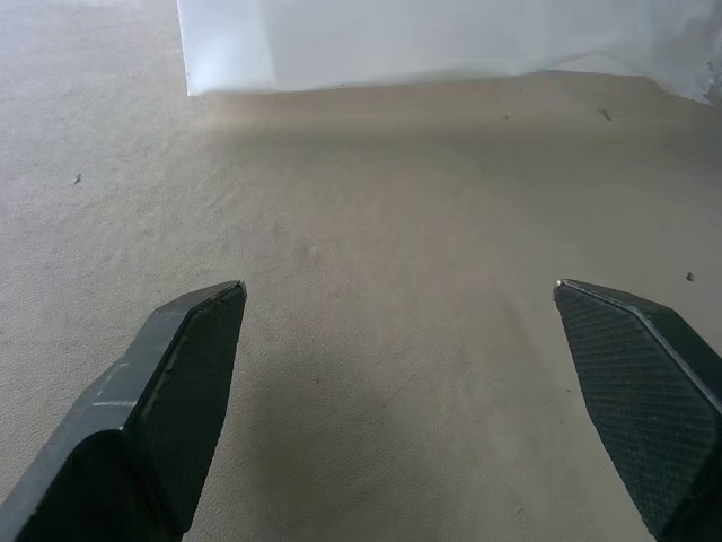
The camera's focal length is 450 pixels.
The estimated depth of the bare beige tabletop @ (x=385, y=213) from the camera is 141 millimeters.
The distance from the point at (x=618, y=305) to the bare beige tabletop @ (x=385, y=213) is 77 millimeters.
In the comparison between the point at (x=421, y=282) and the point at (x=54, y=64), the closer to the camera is the point at (x=421, y=282).
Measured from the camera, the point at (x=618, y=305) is 79 millimeters away.
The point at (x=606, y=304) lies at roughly 82 millimeters from the camera.
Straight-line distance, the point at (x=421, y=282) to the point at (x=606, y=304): 53 millimeters.
